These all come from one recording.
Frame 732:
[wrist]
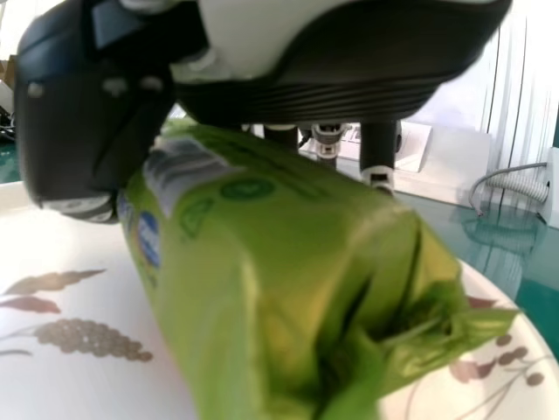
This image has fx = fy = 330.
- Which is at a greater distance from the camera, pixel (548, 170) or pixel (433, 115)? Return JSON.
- {"estimate": "pixel (433, 115)"}
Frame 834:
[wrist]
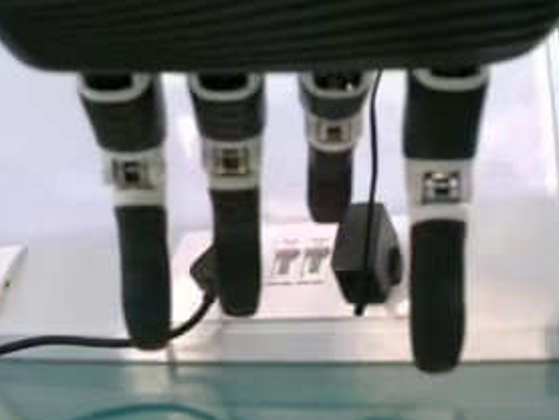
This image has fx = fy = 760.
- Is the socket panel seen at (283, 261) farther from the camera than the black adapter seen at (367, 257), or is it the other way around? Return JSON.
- {"estimate": "socket panel"}
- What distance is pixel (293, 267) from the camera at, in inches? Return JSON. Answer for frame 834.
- {"estimate_in": 20.5}
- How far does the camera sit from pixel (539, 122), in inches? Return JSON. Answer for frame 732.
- {"estimate_in": 15.0}
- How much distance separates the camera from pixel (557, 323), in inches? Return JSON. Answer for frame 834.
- {"estimate_in": 16.7}
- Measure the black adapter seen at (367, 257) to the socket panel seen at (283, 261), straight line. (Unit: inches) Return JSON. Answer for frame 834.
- {"estimate_in": 3.8}
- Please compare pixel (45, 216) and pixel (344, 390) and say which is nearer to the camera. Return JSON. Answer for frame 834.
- {"estimate": "pixel (344, 390)"}
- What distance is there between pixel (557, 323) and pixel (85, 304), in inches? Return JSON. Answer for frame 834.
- {"estimate_in": 13.9}
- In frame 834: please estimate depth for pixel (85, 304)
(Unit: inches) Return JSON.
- {"estimate_in": 23.0}
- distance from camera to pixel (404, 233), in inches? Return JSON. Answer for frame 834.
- {"estimate_in": 20.8}
